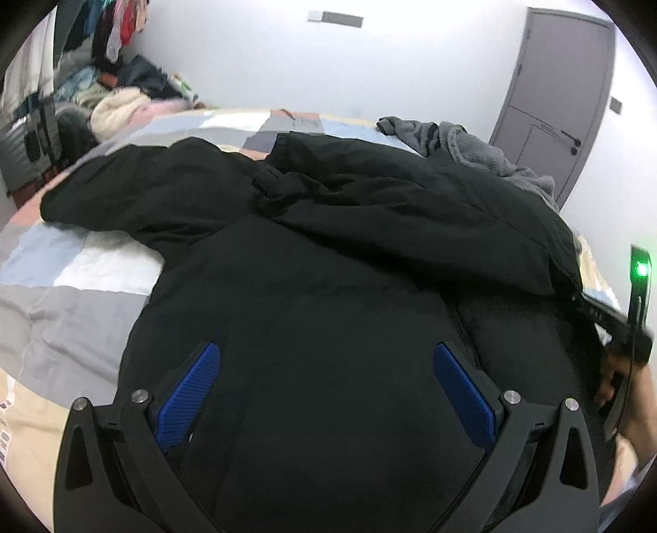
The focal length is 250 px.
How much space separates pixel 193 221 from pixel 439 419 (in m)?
0.275

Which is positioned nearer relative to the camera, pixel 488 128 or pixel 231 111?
pixel 231 111

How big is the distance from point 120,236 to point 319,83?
1.618 meters

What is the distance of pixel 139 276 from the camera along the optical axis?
0.716 feet

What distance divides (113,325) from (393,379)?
25.5cm

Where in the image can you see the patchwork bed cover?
(83, 278)

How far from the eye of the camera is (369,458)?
0.115 meters

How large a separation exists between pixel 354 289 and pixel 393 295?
0.035 m

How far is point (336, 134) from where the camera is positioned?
622 mm

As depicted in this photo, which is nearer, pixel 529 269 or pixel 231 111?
pixel 529 269

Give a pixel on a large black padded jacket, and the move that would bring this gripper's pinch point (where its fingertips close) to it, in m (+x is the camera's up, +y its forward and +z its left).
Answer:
[329,254], offset (0.049, 0.103, -0.004)

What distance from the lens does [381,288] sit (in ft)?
0.714

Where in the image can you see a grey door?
(550,90)

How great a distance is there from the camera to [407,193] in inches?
8.06

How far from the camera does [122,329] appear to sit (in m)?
0.177

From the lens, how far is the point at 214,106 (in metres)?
1.367

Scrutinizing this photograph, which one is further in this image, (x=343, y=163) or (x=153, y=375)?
(x=343, y=163)

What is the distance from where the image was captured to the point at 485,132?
4.978ft

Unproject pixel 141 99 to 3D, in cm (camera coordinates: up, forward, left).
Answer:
(104.0, 94.3, 112.0)

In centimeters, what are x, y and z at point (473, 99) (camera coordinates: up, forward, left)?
(128.6, 133.1, -111.3)
